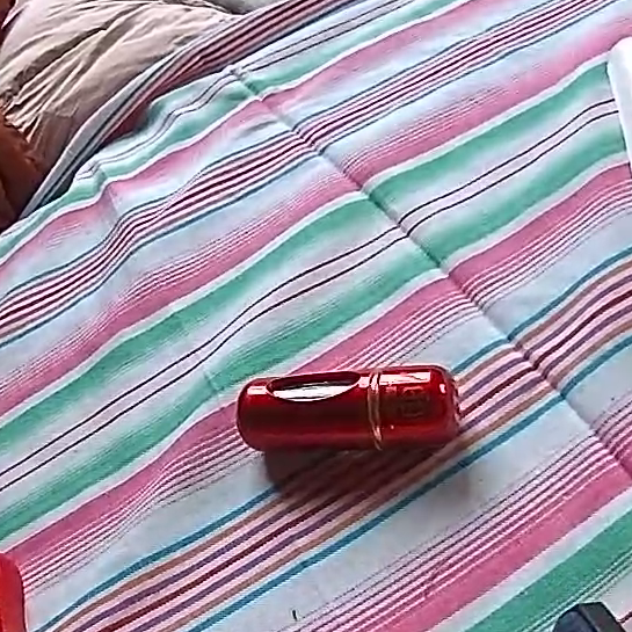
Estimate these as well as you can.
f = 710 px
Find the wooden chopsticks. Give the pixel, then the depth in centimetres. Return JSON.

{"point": null, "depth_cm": null}

